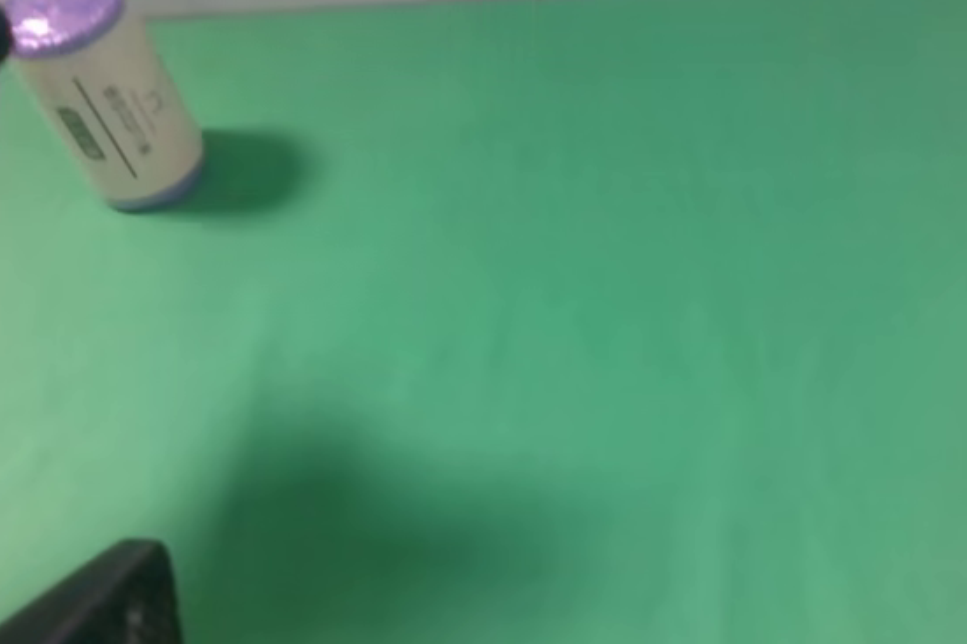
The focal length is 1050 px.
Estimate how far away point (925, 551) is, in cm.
40.1
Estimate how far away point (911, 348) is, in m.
0.46
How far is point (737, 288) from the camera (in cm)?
49.3
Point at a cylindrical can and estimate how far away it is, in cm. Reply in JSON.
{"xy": [92, 69], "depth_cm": 50.3}
